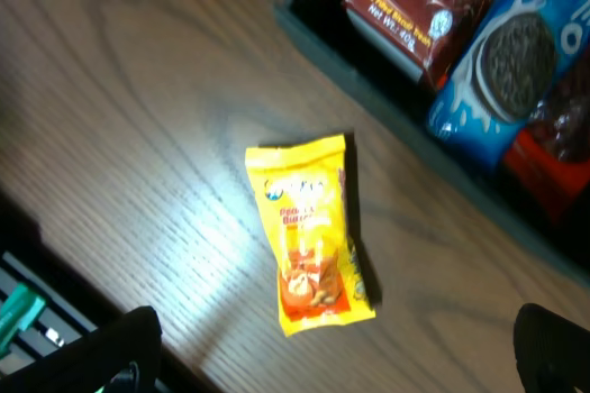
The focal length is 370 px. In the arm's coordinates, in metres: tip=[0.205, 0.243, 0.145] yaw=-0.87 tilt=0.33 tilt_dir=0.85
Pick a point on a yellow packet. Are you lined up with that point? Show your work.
Yellow packet: pixel (311, 235)
Where the gripper would land: (344, 233)
Offset right in the picture ≈ -0.020 m
Offset up in the picture ≈ -0.001 m
Picture right, in the arm's axes = (cos(yaw), sin(yaw)) = (cos(-0.87), sin(-0.87)) = (0.645, -0.764)
Picture up, in the arm's axes = (-sin(yaw), cos(yaw)) = (0.764, 0.645)
Move = offset right × picture right + offset up × picture up = -0.020 × (0.645, -0.764) + (-0.001) × (0.764, 0.645) = (-0.014, 0.015) m
New position = tip + move = (0.205, 0.243) + (-0.014, 0.015) = (0.191, 0.258) m
Length of the move = √((-0.014)² + 0.015²) = 0.021 m
Lined up (within 0.02 m)? 0.021 ≥ 0.02, so no
